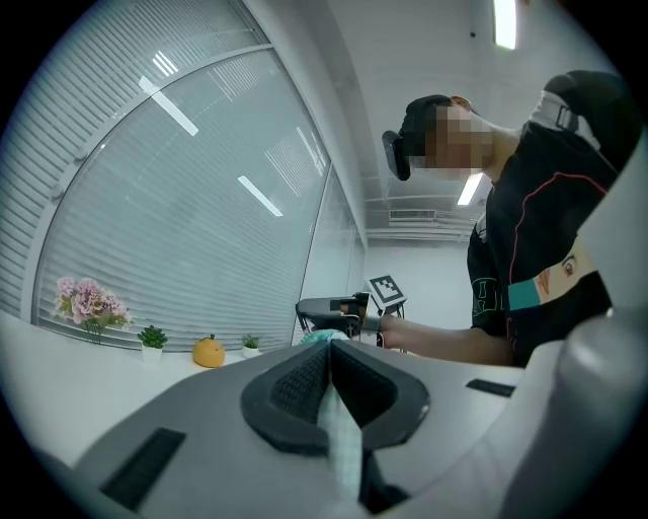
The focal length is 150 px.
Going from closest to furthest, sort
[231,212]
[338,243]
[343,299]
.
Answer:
[343,299] → [231,212] → [338,243]

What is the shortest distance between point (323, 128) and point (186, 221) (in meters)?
1.376

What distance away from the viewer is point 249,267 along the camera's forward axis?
61.1 cm

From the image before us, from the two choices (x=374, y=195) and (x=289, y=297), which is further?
(x=374, y=195)

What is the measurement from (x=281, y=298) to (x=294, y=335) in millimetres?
267

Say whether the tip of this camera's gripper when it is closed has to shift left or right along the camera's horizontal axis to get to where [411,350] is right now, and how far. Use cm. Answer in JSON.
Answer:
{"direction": "right", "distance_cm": 14.1}

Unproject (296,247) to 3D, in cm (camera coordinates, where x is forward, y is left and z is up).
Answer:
(91.8, 17.8, 8.1)

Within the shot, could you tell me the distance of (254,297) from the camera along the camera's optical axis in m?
0.635

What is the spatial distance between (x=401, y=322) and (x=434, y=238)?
3.318 meters

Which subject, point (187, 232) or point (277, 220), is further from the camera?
point (277, 220)

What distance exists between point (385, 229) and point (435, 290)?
1.608 meters

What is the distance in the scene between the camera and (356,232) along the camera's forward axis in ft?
8.095

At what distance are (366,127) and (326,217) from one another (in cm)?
172.6

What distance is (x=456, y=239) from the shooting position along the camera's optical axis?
2596 millimetres

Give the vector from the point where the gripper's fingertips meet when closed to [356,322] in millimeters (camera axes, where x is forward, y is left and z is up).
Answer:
(141, -46, -54)

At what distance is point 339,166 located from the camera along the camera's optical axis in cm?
154.3

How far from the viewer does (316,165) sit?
110.7cm

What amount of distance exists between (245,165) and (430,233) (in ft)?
10.714

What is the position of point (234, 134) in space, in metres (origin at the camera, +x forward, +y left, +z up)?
(0.458, 0.368, 0.513)

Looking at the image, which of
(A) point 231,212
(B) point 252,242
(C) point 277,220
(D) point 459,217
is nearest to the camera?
(A) point 231,212

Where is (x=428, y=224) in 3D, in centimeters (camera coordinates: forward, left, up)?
(265.0, -204.1, 72.4)

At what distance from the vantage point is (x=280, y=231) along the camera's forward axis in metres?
0.787

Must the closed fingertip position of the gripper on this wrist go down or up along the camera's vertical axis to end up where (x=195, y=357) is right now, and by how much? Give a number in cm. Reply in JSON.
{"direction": "down", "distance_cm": 20.4}

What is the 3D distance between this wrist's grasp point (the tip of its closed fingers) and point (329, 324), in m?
0.162

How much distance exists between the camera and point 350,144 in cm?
196.8

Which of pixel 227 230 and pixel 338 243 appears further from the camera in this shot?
pixel 338 243

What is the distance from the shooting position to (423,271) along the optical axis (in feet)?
9.321
